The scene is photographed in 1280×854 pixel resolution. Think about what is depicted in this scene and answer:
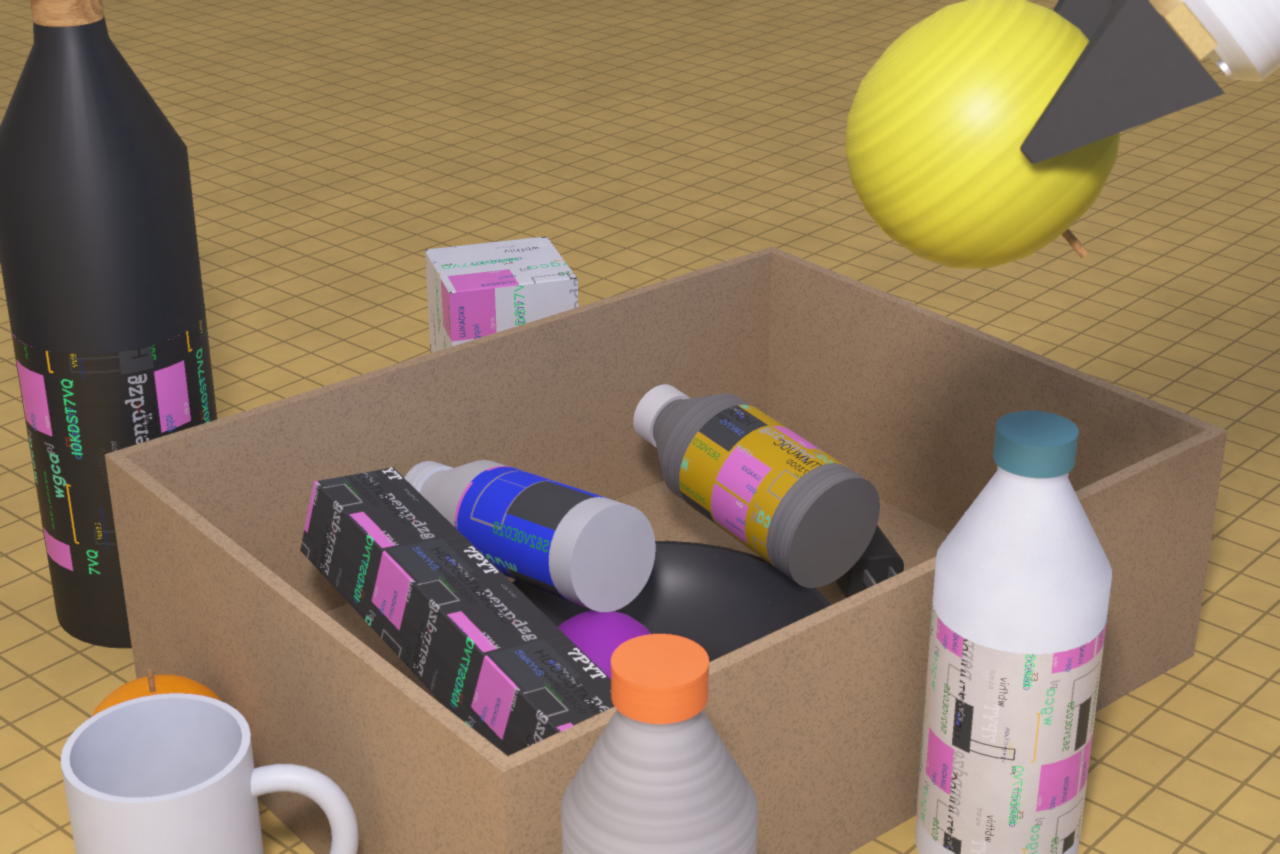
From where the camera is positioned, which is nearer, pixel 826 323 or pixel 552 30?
pixel 826 323

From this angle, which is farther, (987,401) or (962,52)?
(987,401)

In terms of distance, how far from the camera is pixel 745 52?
1.883 metres

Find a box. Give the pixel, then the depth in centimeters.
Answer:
[449, 611], 77.7 centimeters

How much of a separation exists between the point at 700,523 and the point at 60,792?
1.191 ft

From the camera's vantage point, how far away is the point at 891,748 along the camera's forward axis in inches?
30.63

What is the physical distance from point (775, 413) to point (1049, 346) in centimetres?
23.9

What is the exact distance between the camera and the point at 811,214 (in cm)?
146.7

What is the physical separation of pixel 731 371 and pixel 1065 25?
0.586 m

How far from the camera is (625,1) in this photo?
2068 mm

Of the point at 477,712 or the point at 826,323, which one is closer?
the point at 477,712

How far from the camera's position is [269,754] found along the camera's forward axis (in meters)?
0.793

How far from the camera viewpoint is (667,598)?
36.39 inches

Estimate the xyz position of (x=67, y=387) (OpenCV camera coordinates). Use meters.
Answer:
(-0.258, -0.018, 0.864)

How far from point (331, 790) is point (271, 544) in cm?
22.8

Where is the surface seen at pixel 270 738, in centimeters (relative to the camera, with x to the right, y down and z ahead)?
(-15.2, 12.8, 78.7)

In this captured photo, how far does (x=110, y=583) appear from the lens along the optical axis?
90.8cm

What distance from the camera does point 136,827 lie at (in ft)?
2.205
